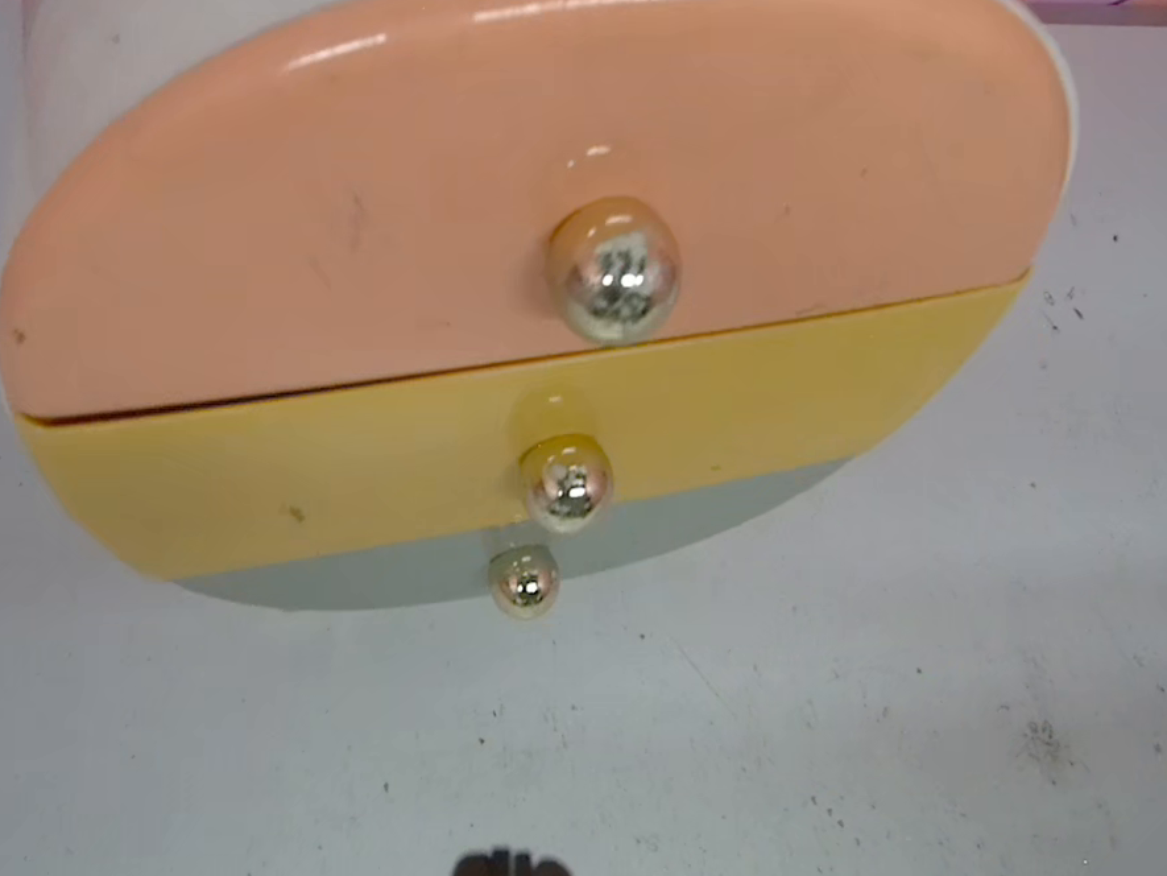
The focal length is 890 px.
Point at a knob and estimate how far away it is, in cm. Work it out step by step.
Location: (609, 255)
Endpoints: (587, 204), (644, 338)
Size in pixels = √((644 - 587)² + (338 - 204)²) = 146 px
True size ≈ 2.3 cm
Distance from the camera = focal length · true size / size in pixels = 890 · 2.3 / 146 = 14.0 cm
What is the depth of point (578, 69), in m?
0.120
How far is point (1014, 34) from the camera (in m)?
0.140
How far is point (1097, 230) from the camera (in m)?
0.447
